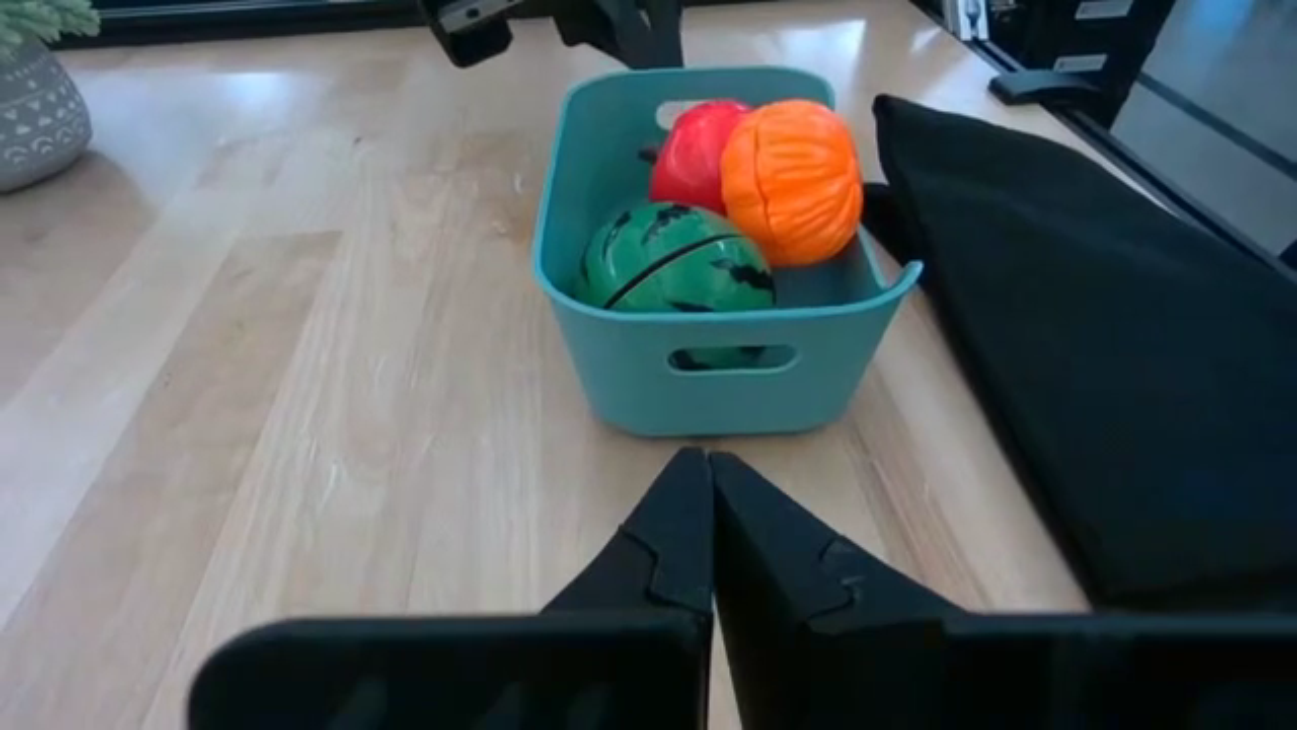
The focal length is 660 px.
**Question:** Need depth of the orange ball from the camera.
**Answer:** about 0.194 meters

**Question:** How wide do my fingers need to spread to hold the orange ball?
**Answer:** about 0.042 meters

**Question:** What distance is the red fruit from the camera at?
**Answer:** about 0.230 meters

